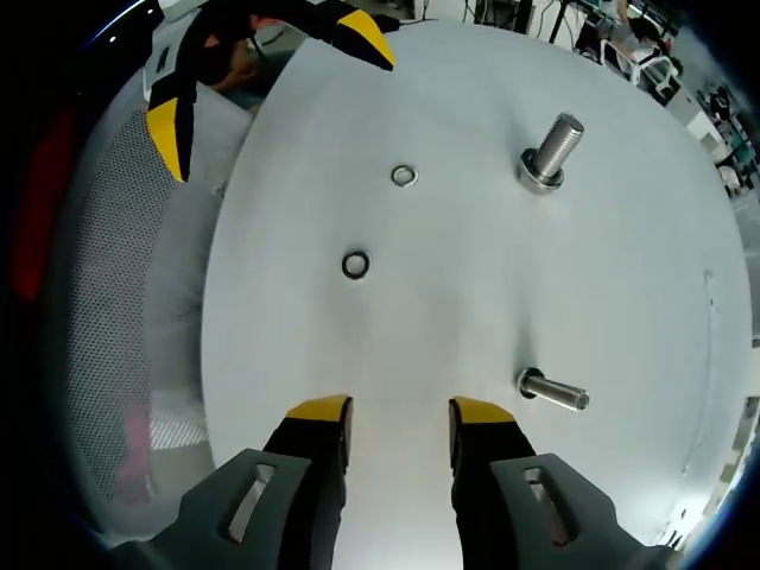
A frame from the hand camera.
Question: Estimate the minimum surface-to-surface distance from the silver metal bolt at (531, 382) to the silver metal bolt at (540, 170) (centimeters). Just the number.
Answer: 11.9

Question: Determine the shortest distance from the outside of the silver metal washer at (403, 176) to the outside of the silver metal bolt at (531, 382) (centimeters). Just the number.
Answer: 14.3

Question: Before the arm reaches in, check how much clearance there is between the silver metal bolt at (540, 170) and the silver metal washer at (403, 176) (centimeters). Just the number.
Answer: 7.2

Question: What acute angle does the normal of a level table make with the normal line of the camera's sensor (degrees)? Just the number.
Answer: 14

